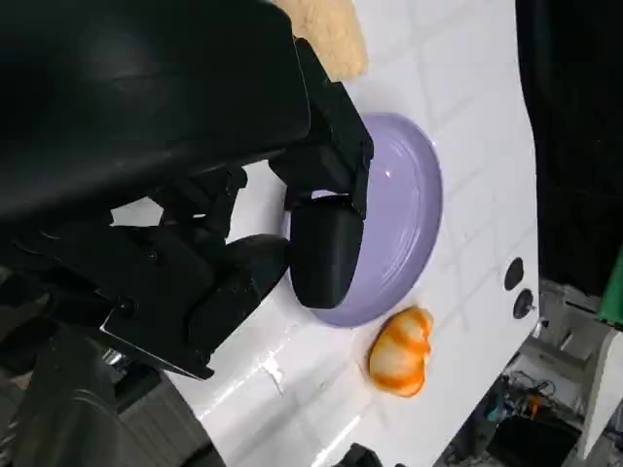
What's the distance from my viewpoint to the point at column 112, row 384 (mm)? A rough figure will do. Number only.
=> 496
Is the point at column 365, row 266 set back farther from the camera than the point at column 489, row 232? True or false?
=> False
How far away from the viewer does the point at column 459, row 340 sit (mm)? A rough figure will do. Number only.
=> 553
Is the point at column 355, row 377 farther from the camera than the point at column 524, row 175? True or false?
=> False
